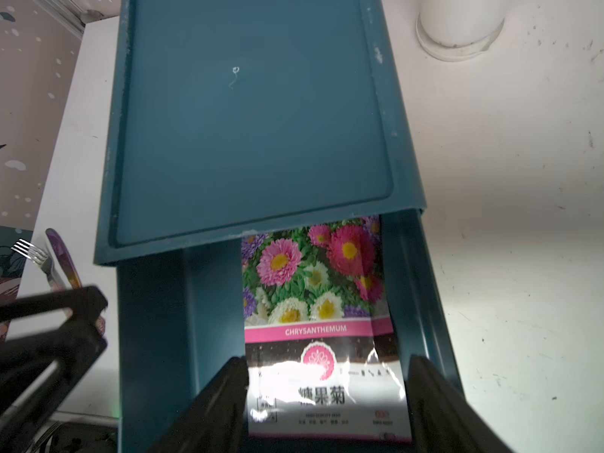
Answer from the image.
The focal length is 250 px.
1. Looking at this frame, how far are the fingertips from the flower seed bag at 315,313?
Around 8 cm
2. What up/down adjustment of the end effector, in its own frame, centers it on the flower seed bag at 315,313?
4 cm down
